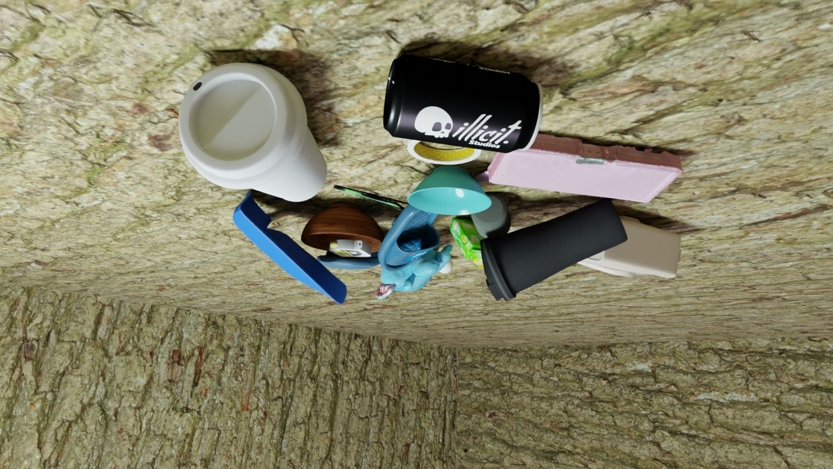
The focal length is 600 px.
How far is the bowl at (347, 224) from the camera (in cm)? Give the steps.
Edges: (302, 231), (384, 235)
Actual span across the line of sight ≈ 14.5 cm
Apparent span = sqrt((384 - 302)^2 + (235 - 231)^2) = 82 px
Distance = focal length * actual span / apparent span = 600 * 14.5 / 82 = 106.1 cm
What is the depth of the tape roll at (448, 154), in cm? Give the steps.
Edges: (407, 147), (478, 156)
Actual span across the line of sight ≈ 9.1 cm
Apparent span = sqrt((478 - 407)^2 + (156 - 147)^2) = 72 px
Distance = focal length * actual span / apparent span = 600 * 9.1 / 72 = 75.8 cm
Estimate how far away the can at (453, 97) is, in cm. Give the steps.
Edges: (385, 92), (540, 119)
Actual span across the line of sight ≈ 15.6 cm
Apparent span = sqrt((540 - 385)^2 + (119 - 92)^2) = 157 px
Distance = focal length * actual span / apparent span = 600 * 15.6 / 157 = 59.6 cm
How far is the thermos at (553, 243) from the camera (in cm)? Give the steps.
Edges: (485, 273), (623, 227)
Actual span across the line of sight ≈ 22.8 cm
Apparent span = sqrt((623 - 485)^2 + (273 - 227)^2) = 145 px
Distance = focal length * actual span / apparent span = 600 * 22.8 / 145 = 94.3 cm
